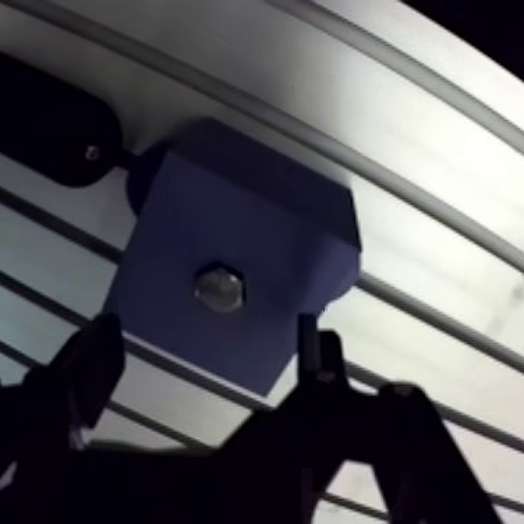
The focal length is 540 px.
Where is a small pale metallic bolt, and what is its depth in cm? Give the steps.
Pixel: (218, 283)
Edge pixels: (195, 289), (244, 289)
Span in the image = 244 - 195 = 49 px
Physical span: about 1.8 cm
Distance from the camera = focal length * physical span / span in the image = 540 * 1.8 / 49 = 19.8 cm
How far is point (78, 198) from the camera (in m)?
0.25
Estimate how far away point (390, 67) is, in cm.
22.0
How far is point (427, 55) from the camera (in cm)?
21.6
